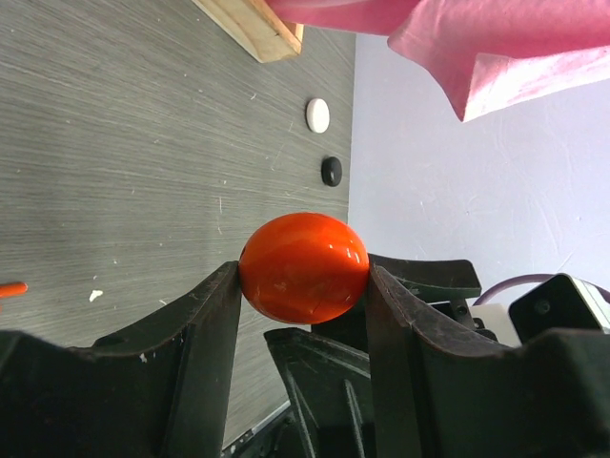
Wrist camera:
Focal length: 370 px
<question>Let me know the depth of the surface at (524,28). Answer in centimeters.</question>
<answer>About 24.9 cm.</answer>
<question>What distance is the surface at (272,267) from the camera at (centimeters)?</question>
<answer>12.9 cm.</answer>
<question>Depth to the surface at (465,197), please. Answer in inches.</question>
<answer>The surface at (465,197) sits about 26.4 in away.</answer>
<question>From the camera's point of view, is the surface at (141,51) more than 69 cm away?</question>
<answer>nope</answer>
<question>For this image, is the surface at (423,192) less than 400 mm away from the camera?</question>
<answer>nope</answer>
